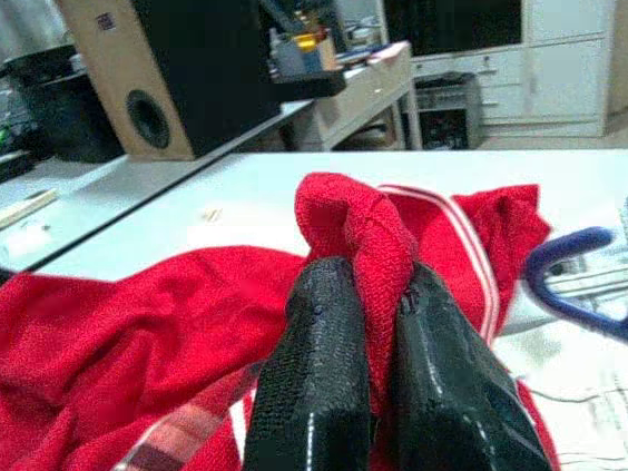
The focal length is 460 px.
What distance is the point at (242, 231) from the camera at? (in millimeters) 482
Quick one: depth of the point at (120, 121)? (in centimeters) 91.6
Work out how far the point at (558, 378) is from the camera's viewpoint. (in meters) 0.234
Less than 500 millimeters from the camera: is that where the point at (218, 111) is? no
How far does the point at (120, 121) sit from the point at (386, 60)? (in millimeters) 735
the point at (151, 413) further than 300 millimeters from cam no
